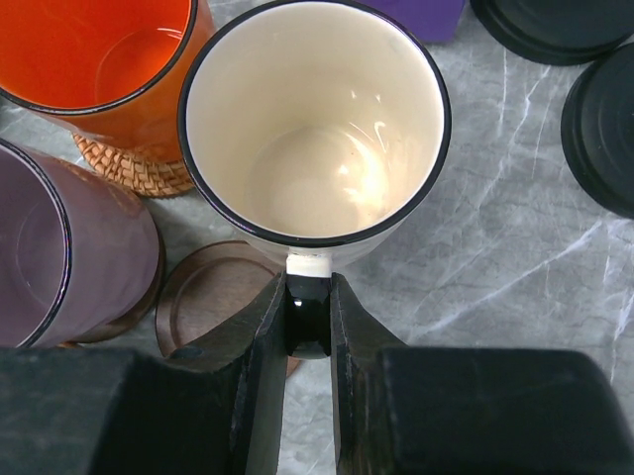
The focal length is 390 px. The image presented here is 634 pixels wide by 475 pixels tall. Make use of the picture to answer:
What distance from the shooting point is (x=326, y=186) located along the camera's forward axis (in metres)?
0.17

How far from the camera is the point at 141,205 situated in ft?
0.69

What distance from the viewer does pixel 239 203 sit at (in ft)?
0.49

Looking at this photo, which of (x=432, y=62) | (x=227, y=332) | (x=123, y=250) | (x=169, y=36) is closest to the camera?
(x=227, y=332)

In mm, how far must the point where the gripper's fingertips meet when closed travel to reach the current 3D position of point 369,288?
88

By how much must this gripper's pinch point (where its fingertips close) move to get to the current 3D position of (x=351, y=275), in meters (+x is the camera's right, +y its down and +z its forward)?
(0.021, 0.005, 0.080)

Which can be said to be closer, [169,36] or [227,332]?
[227,332]

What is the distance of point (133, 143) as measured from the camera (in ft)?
0.59

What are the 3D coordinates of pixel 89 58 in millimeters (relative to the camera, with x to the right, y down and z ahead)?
(-126, -95, 207)

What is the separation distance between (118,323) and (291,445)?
0.397 feet

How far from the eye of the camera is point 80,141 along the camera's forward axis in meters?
0.23

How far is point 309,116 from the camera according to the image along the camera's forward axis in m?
0.17

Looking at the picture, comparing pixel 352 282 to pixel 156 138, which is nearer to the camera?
pixel 156 138

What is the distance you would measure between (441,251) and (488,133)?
0.259 ft

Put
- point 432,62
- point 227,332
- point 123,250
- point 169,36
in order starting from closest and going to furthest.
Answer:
point 227,332
point 432,62
point 123,250
point 169,36

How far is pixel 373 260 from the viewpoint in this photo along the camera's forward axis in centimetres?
23.1

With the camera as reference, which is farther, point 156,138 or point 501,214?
point 501,214

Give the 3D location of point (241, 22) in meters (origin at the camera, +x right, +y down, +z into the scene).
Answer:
(-0.028, -0.071, 0.129)

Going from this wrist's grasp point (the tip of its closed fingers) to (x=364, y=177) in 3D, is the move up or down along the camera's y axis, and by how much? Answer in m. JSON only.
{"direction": "up", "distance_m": 0.044}

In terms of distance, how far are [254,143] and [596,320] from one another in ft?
0.73

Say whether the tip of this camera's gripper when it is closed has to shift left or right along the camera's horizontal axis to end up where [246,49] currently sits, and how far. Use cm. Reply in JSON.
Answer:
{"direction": "left", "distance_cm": 2.2}

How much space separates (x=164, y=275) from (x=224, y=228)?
0.144ft

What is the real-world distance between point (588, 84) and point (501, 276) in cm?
12.4

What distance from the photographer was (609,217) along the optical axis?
236 mm

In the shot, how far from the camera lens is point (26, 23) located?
0.17 meters

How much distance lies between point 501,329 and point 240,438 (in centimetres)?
20.6

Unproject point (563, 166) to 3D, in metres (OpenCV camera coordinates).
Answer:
(0.146, -0.042, 0.237)
